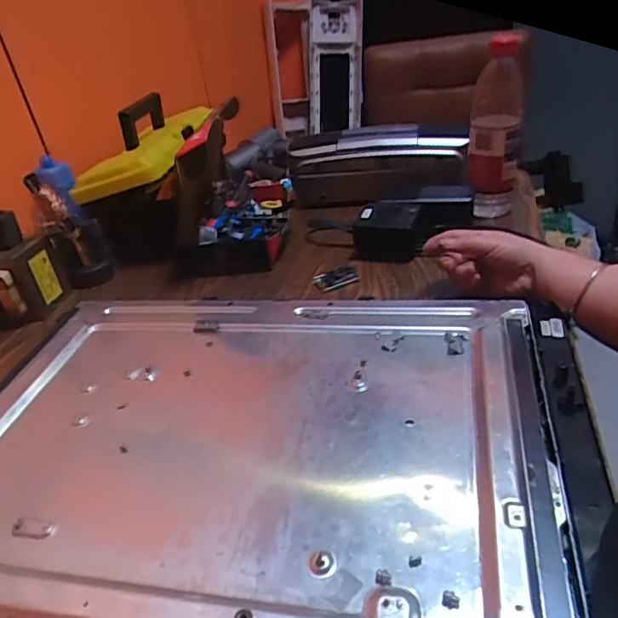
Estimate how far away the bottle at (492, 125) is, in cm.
71.5
